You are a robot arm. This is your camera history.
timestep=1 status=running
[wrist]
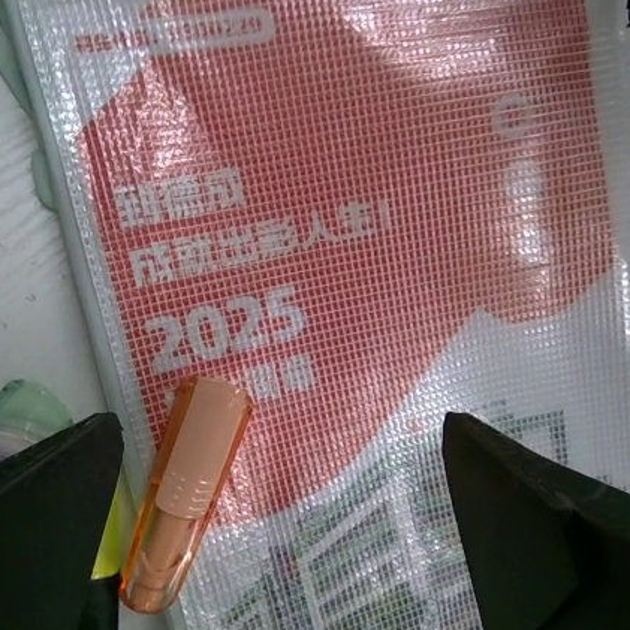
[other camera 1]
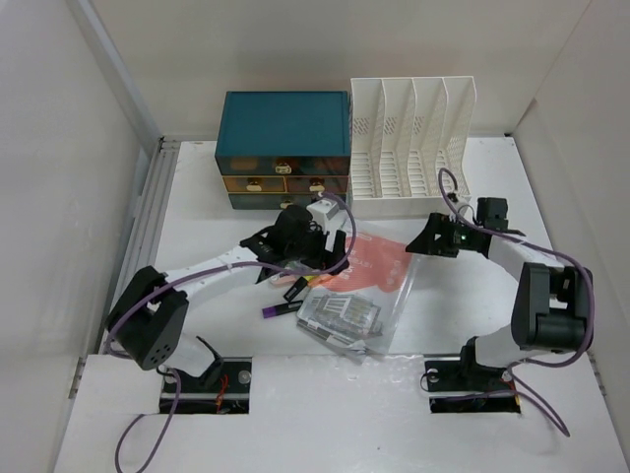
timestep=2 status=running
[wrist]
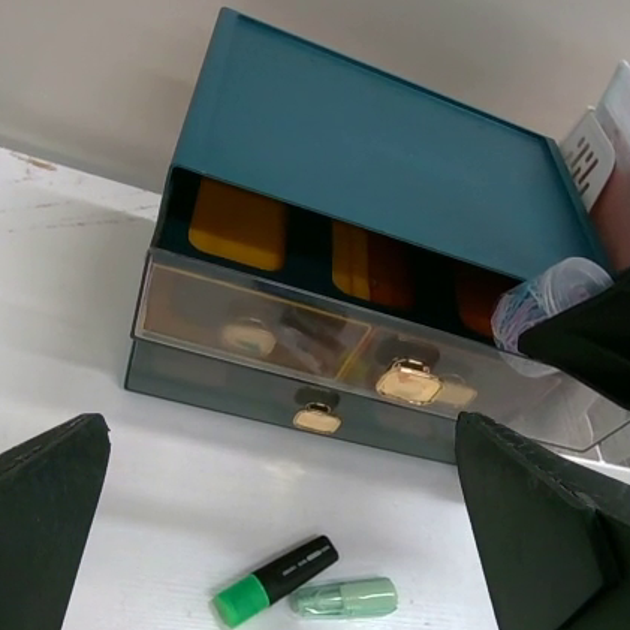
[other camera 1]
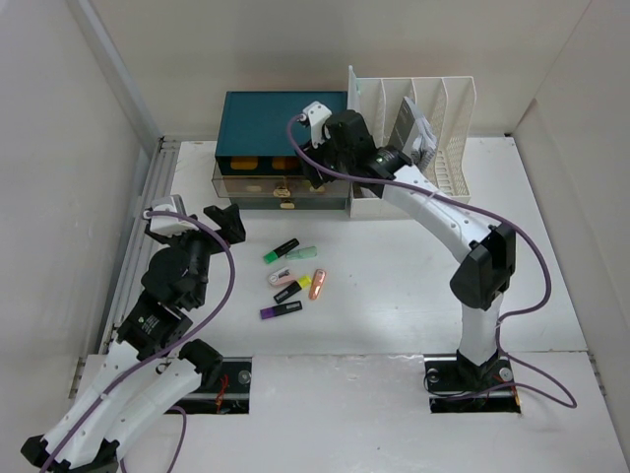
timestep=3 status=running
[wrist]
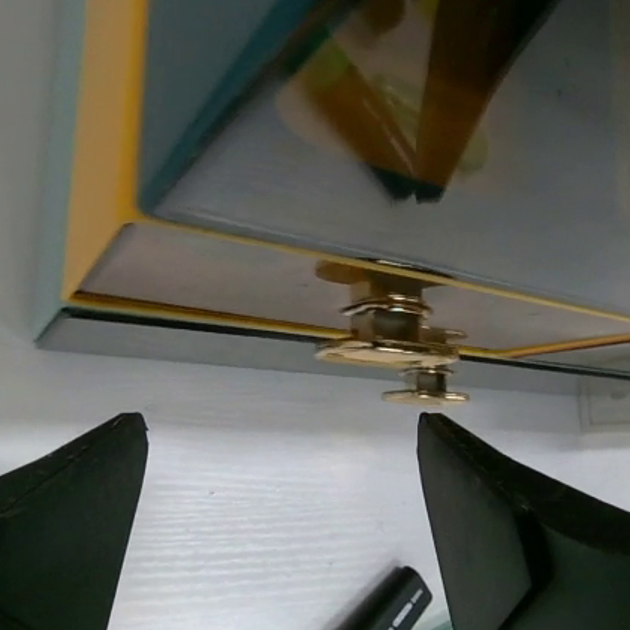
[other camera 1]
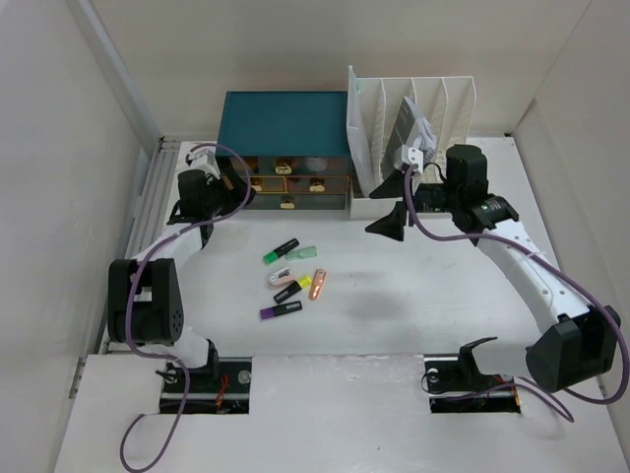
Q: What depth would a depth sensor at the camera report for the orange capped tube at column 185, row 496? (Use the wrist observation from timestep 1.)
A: 20.1 centimeters
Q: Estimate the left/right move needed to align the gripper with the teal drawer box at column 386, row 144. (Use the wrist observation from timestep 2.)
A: right by 7.0 centimeters
